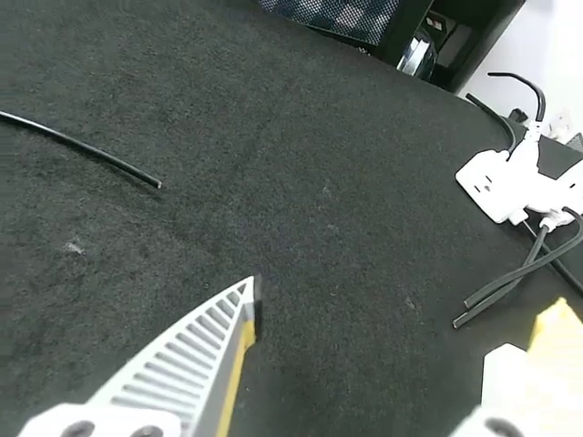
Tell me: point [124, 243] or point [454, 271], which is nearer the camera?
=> Looking at point [124, 243] and point [454, 271], the camera sits closer to point [124, 243].
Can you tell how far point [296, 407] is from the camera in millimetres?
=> From where the picture was taken, point [296, 407] is about 185 millimeters away.
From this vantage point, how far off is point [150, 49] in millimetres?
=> Judging by eye, point [150, 49] is 309 millimeters from the camera.
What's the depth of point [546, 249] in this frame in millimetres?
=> Measured from the camera, point [546, 249] is 292 millimeters away.
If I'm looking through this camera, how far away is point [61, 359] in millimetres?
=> The estimated depth of point [61, 359] from the camera is 170 millimeters.
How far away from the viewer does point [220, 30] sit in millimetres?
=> The distance from the camera to point [220, 30] comes out to 352 millimeters.
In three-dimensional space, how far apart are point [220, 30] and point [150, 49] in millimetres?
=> The 3D distance between point [220, 30] and point [150, 49] comes to 71 millimeters.
